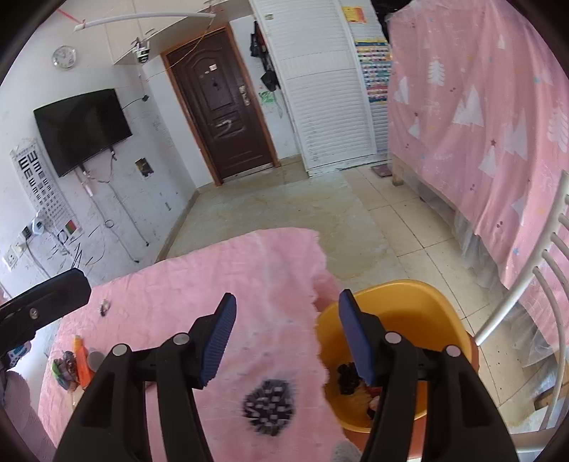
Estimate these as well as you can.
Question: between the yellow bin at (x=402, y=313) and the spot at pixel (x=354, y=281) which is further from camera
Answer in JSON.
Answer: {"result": "spot at pixel (x=354, y=281)"}

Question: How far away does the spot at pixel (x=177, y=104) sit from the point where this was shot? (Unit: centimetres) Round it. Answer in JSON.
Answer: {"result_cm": 201}

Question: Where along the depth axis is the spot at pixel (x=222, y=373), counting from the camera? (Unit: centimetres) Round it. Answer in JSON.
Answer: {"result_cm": 16}

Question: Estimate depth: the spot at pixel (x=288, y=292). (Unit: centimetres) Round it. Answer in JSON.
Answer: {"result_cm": 22}

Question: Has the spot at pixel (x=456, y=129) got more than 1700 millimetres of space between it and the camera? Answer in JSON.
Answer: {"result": false}

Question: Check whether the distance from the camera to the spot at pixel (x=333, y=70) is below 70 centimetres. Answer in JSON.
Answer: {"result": false}

